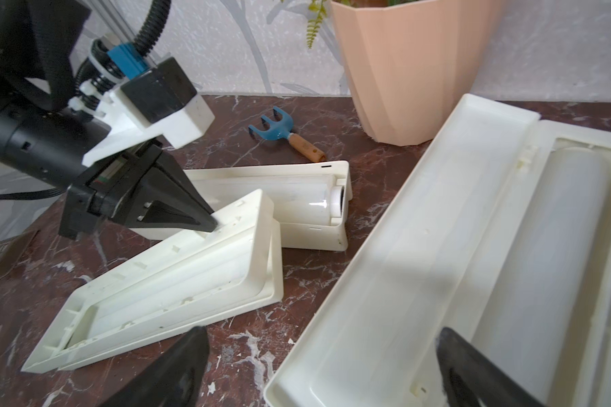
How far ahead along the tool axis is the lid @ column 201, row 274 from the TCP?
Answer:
127 millimeters
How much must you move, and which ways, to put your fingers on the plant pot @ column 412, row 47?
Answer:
right: 92 millimeters, up: 118 millimeters and forward: 214 millimeters
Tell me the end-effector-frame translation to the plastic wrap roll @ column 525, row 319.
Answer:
right: 148 millimeters, down: 55 millimeters and forward: 53 millimeters
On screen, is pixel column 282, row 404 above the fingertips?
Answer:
no
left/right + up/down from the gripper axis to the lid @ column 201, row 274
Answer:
left: 129 millimeters and down: 84 millimeters
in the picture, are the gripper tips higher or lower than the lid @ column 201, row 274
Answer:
lower
